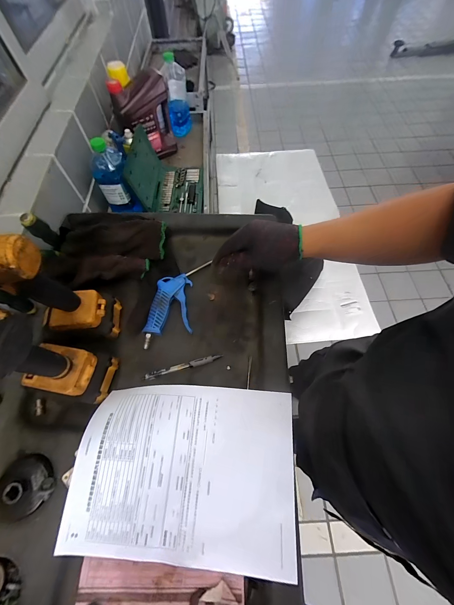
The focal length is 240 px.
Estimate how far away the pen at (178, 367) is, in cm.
41.9
